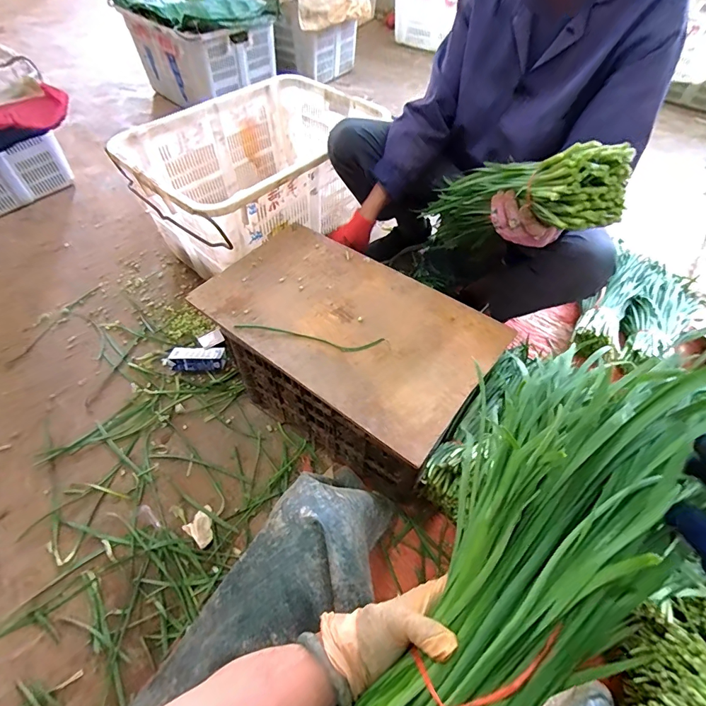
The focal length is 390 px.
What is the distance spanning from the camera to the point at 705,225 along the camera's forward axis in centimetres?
143.7

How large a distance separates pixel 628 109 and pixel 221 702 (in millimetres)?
1080

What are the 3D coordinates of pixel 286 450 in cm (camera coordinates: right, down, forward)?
(-15.3, 22.4, 90.7)

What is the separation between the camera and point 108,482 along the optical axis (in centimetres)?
86.9

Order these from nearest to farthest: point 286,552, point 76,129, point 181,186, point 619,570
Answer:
point 619,570, point 286,552, point 181,186, point 76,129

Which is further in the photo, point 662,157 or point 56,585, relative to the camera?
point 662,157

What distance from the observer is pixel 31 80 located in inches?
46.59

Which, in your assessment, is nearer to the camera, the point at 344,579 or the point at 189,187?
the point at 344,579

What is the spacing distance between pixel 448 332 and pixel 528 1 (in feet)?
2.161

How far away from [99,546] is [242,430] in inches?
13.81

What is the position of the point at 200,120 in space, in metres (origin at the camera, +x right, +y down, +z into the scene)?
(-0.459, -0.698, 1.175)

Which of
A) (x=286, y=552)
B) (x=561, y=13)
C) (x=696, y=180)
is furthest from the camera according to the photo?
(x=696, y=180)

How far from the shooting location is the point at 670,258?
129.8 cm

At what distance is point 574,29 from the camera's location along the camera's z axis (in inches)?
29.17

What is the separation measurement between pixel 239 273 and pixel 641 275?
115.0 cm

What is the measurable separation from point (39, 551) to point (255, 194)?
0.866 m

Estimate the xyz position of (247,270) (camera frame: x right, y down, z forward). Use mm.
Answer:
(-230, -179, 850)

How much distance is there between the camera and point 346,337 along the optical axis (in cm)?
73.4

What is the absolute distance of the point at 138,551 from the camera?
2.548 feet

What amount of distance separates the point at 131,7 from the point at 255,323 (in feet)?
6.768

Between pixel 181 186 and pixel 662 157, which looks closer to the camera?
pixel 181 186

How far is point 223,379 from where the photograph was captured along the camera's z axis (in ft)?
3.329

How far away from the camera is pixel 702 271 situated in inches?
51.13
